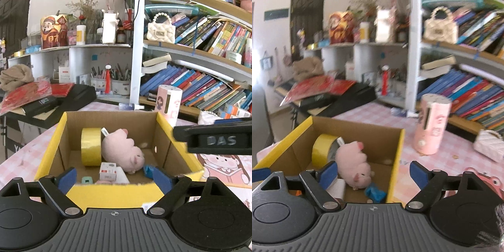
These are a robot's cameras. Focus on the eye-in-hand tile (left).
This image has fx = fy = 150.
| the yellow tape roll at (90, 146) estimated length | 0.084 metres |
| the cartoon girl at (159, 102) camera depth | 0.442 metres |
| width of the yellow tape roll at (90, 146) in scene | 0.042 metres |
| the yellow tape roll at (90, 146) camera depth | 0.298 metres |
